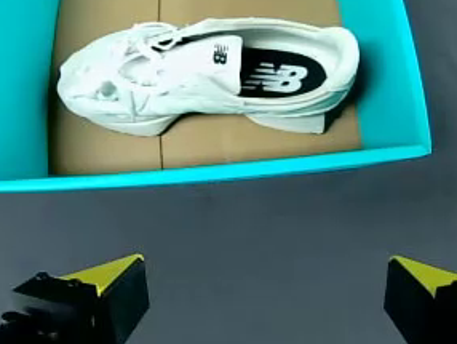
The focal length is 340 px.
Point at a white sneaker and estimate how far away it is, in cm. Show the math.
Position in the image: (280, 72)
Endpoints: (207, 20), (209, 113)
Size in the image = √((209 - 207)² + (113 - 20)²) = 93 px
True size ≈ 7.6 cm
Distance from the camera = focal length × true size / size in the image = 340 × 7.6 / 93 = 27.8 cm
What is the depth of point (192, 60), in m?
0.256
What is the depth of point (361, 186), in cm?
35.1
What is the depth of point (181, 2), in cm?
35.9
